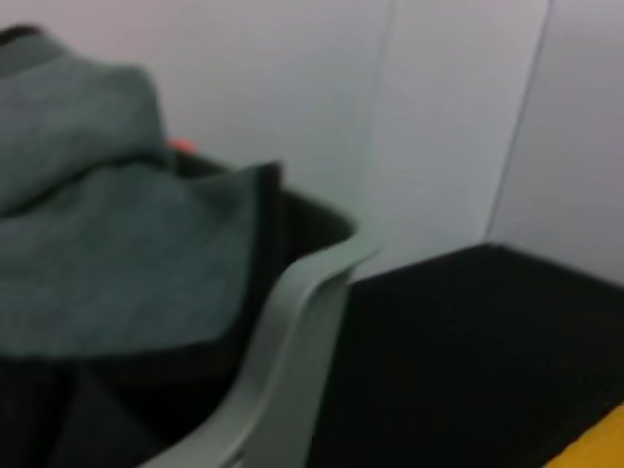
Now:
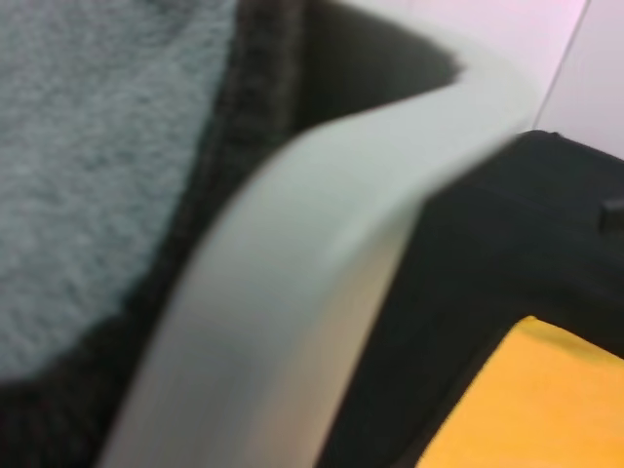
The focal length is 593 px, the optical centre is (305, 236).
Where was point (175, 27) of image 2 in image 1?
[227, 212]
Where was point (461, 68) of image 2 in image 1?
[358, 229]
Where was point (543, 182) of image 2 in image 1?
[493, 287]
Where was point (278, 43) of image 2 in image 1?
[279, 221]
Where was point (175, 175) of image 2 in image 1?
[241, 279]
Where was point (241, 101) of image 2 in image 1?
[265, 248]
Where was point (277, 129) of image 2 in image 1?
[281, 258]
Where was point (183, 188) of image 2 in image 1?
[246, 284]
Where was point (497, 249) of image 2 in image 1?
[454, 343]
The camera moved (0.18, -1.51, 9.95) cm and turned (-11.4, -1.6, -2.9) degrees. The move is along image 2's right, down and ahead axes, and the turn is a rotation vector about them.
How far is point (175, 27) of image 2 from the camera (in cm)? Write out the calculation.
Match in image 1: (227, 212)
Lens distortion: small
Without the rotation = (227, 212) rotated by (11.4, 1.6, 2.9) degrees = (246, 88)
Parallax in x = 246 - 175 = 71 px
Pixels from centre = 246 - 305 = -59 px
Depth = (focal length × move right - pixels from centre × move ahead) / parallax = (593 × 0.18 - (-59) × 9.95) / 71 = (106.74 - (-587.05)) / 71 = 693.79 / 71 = 9.8 cm
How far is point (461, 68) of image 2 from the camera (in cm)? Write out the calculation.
Match in image 1: (358, 229)
Lens distortion: small
Without the rotation = (358, 229) rotated by (11.4, 1.6, 2.9) degrees = (379, 112)
Parallax in x = 379 - 461 = -82 px
Pixels from centre = 379 - 305 = 74 px
Depth = (focal length × move right - pixels from centre × move ahead) / parallax = (593 × 0.18 - 74 × 9.95) / (-82) = (106.74 - 736.3) / (-82) = -629.56 / (-82) = 7.7 cm
